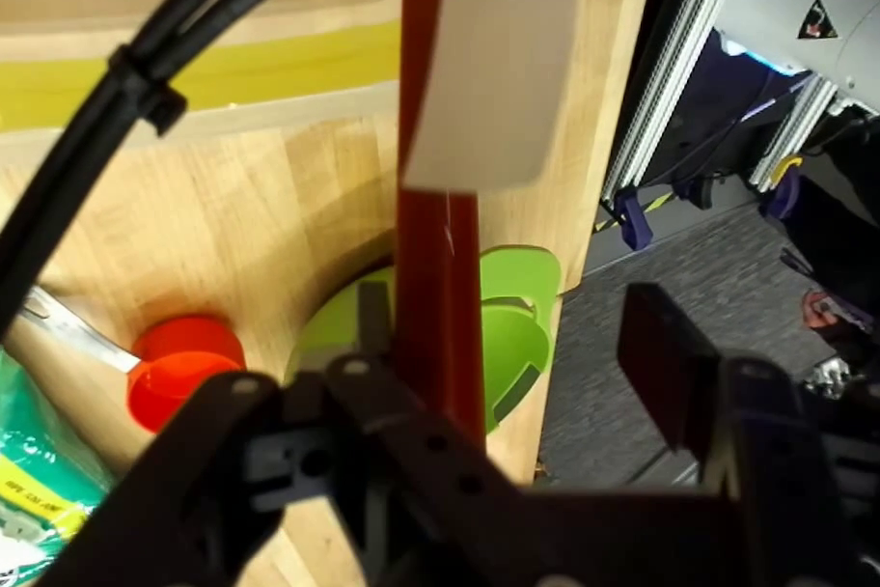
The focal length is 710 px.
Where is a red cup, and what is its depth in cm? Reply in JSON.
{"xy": [186, 349], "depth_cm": 40.9}
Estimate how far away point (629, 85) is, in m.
0.79
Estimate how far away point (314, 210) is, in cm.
41.9
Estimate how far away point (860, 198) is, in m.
1.94
